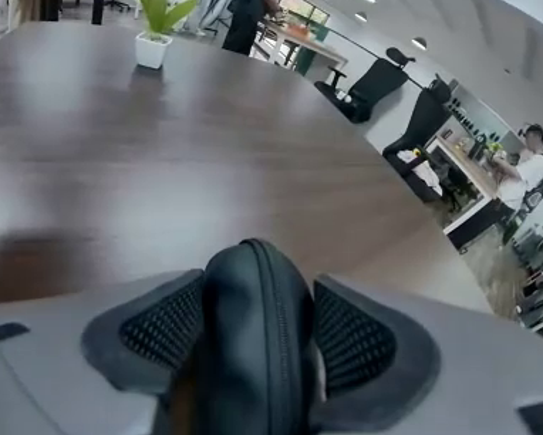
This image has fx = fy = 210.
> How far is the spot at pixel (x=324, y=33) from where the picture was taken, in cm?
~217.2cm
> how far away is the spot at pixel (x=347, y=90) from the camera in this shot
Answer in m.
~2.136m
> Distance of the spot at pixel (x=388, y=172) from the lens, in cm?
~43.0cm
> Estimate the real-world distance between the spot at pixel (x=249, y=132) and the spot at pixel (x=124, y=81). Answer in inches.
~8.2in
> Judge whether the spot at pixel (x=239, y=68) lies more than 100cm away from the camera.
nope
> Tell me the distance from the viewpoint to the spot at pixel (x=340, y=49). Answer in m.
~2.060m
